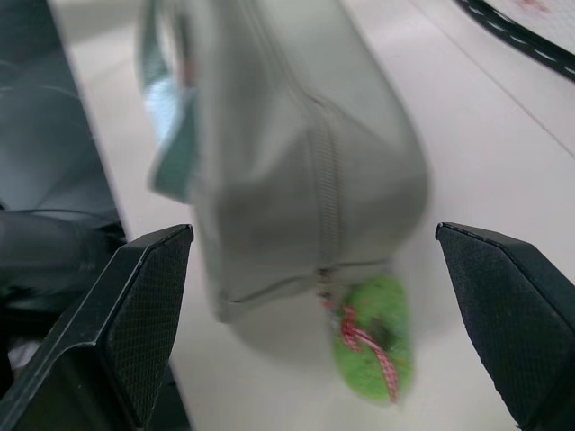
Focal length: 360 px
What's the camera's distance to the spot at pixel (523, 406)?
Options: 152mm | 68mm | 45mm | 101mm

68mm

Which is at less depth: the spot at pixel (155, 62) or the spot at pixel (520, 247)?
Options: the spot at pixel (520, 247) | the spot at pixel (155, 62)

the spot at pixel (520, 247)

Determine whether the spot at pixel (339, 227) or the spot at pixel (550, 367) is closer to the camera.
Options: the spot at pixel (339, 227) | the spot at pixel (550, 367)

the spot at pixel (550, 367)

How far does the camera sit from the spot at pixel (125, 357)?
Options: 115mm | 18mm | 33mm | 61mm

61mm

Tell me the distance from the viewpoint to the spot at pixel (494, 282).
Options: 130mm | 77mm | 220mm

77mm

